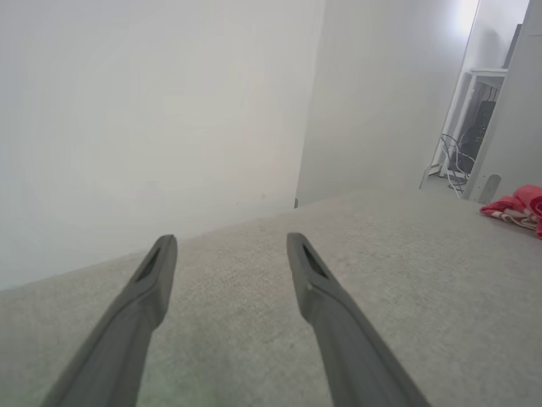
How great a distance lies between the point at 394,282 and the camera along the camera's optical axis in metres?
0.20

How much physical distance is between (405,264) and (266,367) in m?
0.15

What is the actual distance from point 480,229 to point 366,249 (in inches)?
5.92

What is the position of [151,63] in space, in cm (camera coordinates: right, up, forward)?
(-14.4, 17.0, 31.1)

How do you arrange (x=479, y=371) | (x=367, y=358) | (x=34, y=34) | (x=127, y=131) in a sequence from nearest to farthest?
(x=367, y=358)
(x=479, y=371)
(x=34, y=34)
(x=127, y=131)

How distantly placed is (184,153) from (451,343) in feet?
1.14

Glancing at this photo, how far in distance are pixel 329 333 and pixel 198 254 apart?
0.562 feet

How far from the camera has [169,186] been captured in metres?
0.38

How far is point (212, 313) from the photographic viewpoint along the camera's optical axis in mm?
160

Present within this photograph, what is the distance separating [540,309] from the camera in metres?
0.19

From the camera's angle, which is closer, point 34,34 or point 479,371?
point 479,371

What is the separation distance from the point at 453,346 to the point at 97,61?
1.254 ft

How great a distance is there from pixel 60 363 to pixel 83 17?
30.9 cm

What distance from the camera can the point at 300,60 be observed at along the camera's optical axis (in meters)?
0.49

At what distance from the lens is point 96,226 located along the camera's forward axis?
0.33 metres

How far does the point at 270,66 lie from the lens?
444 millimetres

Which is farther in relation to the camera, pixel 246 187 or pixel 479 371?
pixel 246 187

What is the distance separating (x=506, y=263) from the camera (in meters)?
0.24

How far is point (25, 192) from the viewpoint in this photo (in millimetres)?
261

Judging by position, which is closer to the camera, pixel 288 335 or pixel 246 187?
pixel 288 335

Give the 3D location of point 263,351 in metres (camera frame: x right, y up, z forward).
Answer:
(-0.004, -0.073, 0.139)

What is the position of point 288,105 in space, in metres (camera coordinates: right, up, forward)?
(0.031, 0.179, 0.503)

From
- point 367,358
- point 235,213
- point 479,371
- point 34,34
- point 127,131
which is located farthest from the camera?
point 235,213
